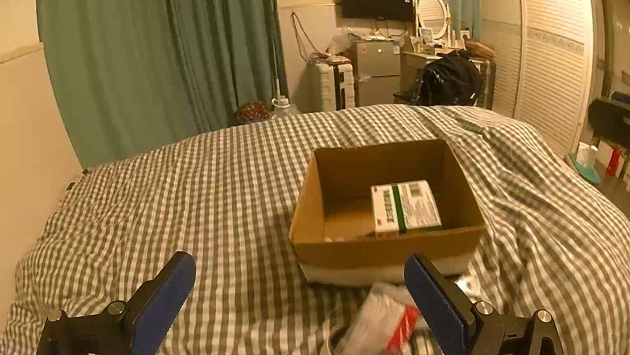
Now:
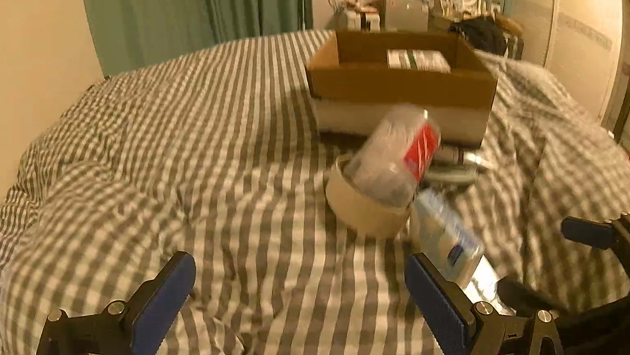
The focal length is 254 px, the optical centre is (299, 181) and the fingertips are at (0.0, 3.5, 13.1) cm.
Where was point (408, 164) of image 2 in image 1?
[390, 350]
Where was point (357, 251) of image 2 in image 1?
out of view
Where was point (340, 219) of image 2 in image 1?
out of view
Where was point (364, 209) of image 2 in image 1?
out of view
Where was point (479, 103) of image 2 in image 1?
[464, 249]
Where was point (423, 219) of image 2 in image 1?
out of view
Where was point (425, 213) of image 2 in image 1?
out of view
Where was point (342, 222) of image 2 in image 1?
out of view
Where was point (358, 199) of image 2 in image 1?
out of view
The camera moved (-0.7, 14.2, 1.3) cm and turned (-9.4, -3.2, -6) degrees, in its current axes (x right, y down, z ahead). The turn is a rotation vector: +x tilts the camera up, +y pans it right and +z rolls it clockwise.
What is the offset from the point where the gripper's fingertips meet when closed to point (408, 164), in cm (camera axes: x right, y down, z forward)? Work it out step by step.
Match in image 1: (390, 350)
Lens distortion: too large to triangulate
Depth ≈ 18.6 cm
Right of the camera ≈ 8.6 cm
Down from the camera ≈ -1.3 cm
Offset = (right, down, depth) − fingertips = (8.6, -1.3, 18.6) − (0.0, 3.5, 13.1) = (8.6, -4.8, 5.5) cm
Would closing now pinch that exact spot? no
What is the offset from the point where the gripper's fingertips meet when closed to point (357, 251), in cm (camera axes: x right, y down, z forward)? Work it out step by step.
Match in image 1: out of view, so can't triangulate
Depth ≈ 19.6 cm
Right of the camera ≈ 4.7 cm
Down from the camera ≈ 5.6 cm
Offset = (right, down, depth) − fingertips = (4.7, 5.6, 19.6) − (0.0, 3.5, 13.1) = (4.7, 2.1, 6.5) cm
Would closing now pinch that exact spot? no
